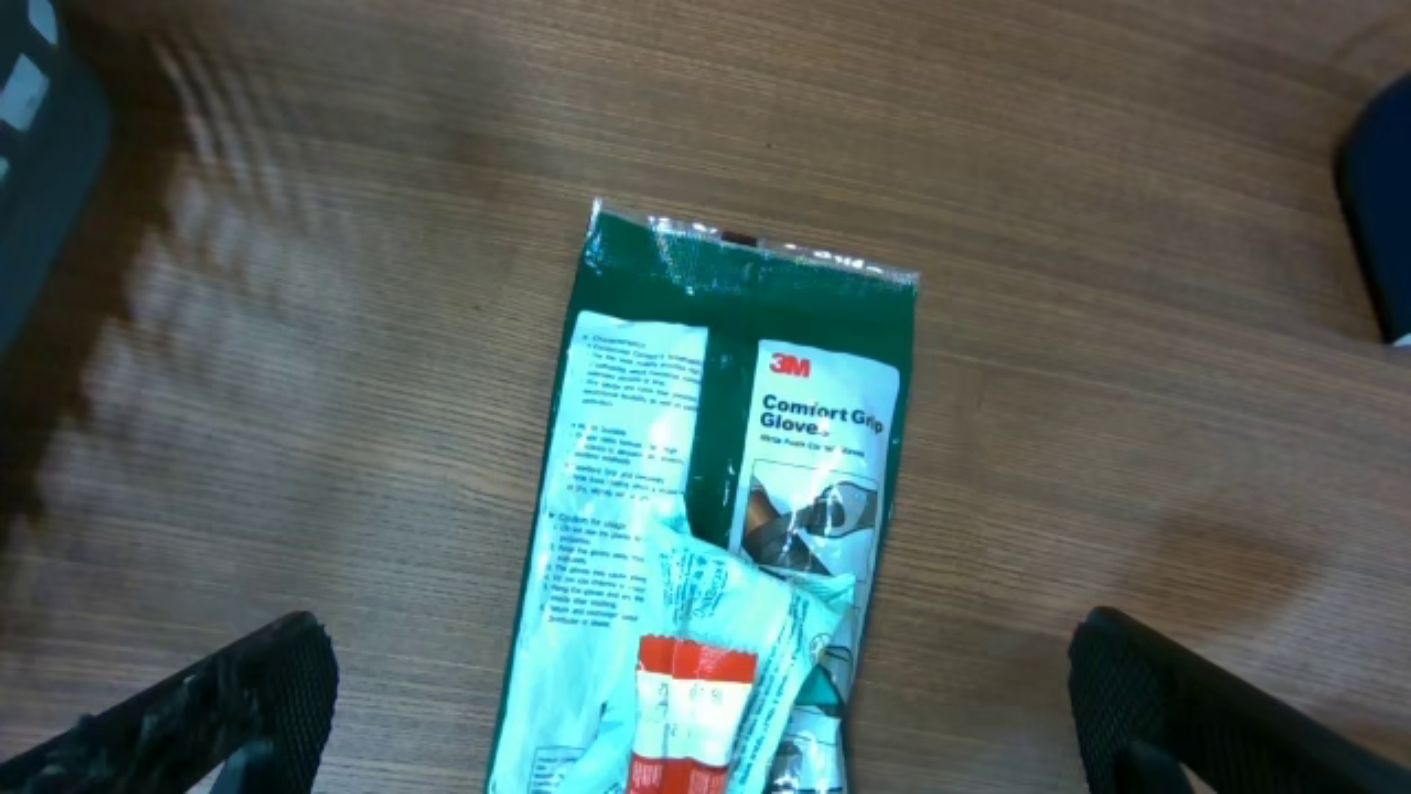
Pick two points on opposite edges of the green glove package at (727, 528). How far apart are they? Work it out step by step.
True size ≈ 12.6 cm
Endpoints: (540, 497), (877, 554)
Apparent size = √((877 - 540)² + (554 - 497)²) = 342 px
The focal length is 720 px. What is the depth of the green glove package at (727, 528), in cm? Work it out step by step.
Depth = focal length · true size / apparent size = 720 · 12.6 / 342 = 26.5 cm
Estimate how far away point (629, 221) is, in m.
0.289
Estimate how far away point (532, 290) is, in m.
0.282
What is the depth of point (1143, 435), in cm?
30.9
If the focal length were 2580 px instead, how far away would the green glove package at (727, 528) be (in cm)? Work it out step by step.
Depth = focal length · true size / apparent size = 2580 · 12.6 / 342 = 95.1 cm
